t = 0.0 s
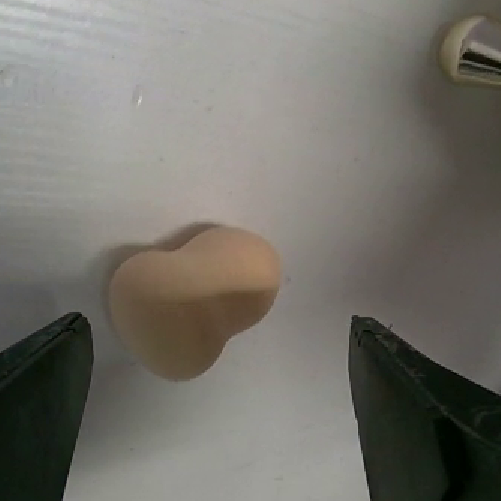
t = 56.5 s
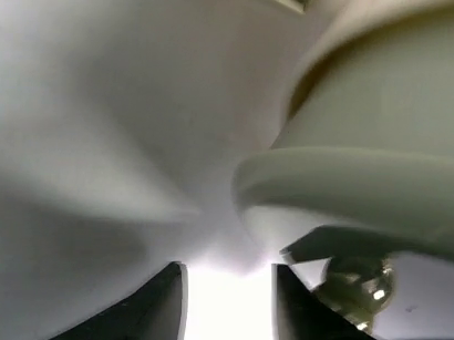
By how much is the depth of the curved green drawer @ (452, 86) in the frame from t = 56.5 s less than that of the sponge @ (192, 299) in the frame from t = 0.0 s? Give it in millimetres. 82 millimetres.
